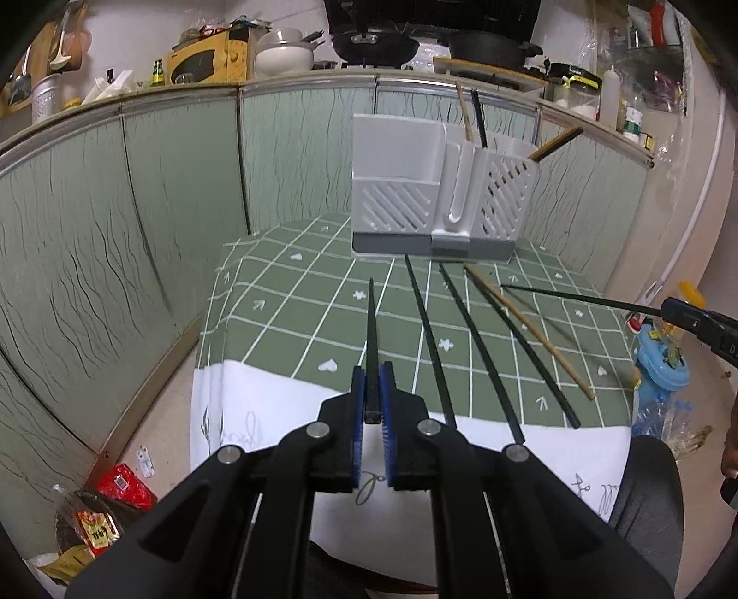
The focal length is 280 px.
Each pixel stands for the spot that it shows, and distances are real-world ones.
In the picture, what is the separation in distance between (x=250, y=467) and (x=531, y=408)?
226mm

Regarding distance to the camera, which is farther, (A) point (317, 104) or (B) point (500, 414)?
(A) point (317, 104)

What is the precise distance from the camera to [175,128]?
18.95 inches

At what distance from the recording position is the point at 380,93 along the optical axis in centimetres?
60.2

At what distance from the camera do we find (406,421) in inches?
3.29

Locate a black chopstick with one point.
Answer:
(371, 332)

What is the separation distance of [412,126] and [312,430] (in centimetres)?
32.2

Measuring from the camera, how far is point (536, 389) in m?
0.219

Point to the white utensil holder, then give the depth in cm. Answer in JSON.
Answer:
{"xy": [438, 194], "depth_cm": 31.8}

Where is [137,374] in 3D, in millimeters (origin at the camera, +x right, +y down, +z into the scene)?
(-597, 175, 533)

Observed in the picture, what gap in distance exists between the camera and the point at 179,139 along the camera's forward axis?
0.509 metres

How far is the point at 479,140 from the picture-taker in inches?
13.10

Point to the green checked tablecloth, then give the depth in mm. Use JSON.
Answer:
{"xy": [300, 295], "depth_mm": 299}

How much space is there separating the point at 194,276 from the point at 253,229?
315 mm

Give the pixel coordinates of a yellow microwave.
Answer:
(208, 58)

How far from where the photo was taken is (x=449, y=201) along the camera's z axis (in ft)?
1.063

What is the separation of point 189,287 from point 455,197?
2.471 feet

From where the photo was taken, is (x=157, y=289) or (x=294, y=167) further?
(x=294, y=167)

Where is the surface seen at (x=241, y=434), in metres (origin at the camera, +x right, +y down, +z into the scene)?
(-0.094, 0.094, 0.178)

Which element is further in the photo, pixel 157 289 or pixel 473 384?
pixel 157 289

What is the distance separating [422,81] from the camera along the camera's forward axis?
0.560 meters
